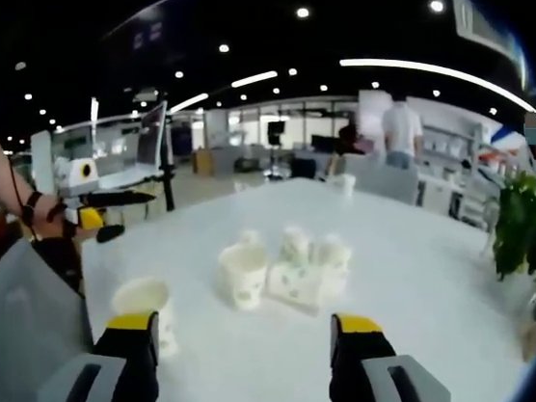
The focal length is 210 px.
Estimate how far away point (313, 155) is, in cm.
414.0
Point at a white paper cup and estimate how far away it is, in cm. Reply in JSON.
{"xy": [244, 260], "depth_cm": 29.3}
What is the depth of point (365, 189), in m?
0.973
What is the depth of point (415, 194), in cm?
77.7
